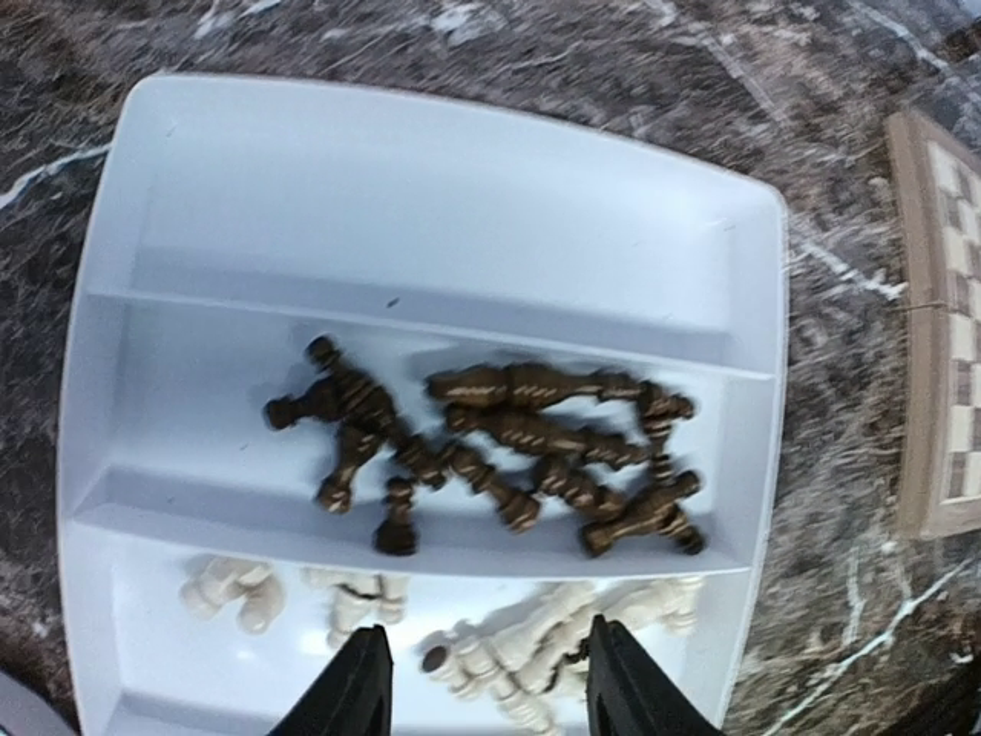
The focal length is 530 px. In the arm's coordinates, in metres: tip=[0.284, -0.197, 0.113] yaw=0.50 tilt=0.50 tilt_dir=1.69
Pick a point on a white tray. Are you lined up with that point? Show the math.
White tray: at (270, 215)
Going straight down, the gripper lands at: (434, 527)
Gap right in the picture ≈ -0.061 m
Gap up in the picture ≈ 0.120 m
Picture right, in the arm's axes = (cos(yaw), sin(yaw)) = (cos(0.50), sin(0.50)) = (0.878, 0.479)
Picture up, in the arm's axes = (-sin(yaw), cos(yaw)) = (-0.479, 0.878)
Move = gap right × picture right + gap up × picture up = -0.061 × (0.878, 0.479) + 0.120 × (-0.479, 0.878) = (-0.111, 0.076) m
New position = tip + move = (0.284, -0.197) + (-0.111, 0.076) = (0.173, -0.121) m
Distance to move = √((-0.111)² + 0.076²) = 0.135 m
Lined up (within 0.02 m)? 0.135 ≥ 0.02, so no
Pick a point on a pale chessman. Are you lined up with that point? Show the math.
Pale chessman: at (230, 578)
Going straight down, the gripper lands at: (434, 527)
Gap right in the picture ≈ -0.078 m
Gap up in the picture ≈ -0.017 m
Picture right, in the arm's axes = (cos(yaw), sin(yaw)) = (cos(0.50), sin(0.50)) = (0.878, 0.479)
Picture up, in the arm's axes = (-sin(yaw), cos(yaw)) = (-0.479, 0.878)
Move = gap right × picture right + gap up × picture up = -0.078 × (0.878, 0.479) + (-0.017) × (-0.479, 0.878) = (-0.060, -0.052) m
New position = tip + move = (0.284, -0.197) + (-0.060, -0.052) = (0.224, -0.249) m
Distance to move = √((-0.060)² + (-0.052)²) = 0.079 m
Lined up (within 0.02 m)? 0.079 ≥ 0.02, so no
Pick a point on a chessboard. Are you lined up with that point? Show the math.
Chessboard: at (935, 310)
Going straight down, the gripper lands at: (434, 527)
Gap right in the picture ≈ 0.301 m
Gap up in the picture ≈ 0.091 m
Picture right, in the arm's axes = (cos(yaw), sin(yaw)) = (cos(0.50), sin(0.50)) = (0.878, 0.479)
Picture up, in the arm's axes = (-sin(yaw), cos(yaw)) = (-0.479, 0.878)
Move = gap right × picture right + gap up × picture up = 0.301 × (0.878, 0.479) + 0.091 × (-0.479, 0.878) = (0.221, 0.224) m
New position = tip + move = (0.284, -0.197) + (0.221, 0.224) = (0.505, 0.027) m
Distance to move = √(0.221² + 0.224²) = 0.315 m
Lined up (within 0.02 m)? 0.315 ≥ 0.02, so no
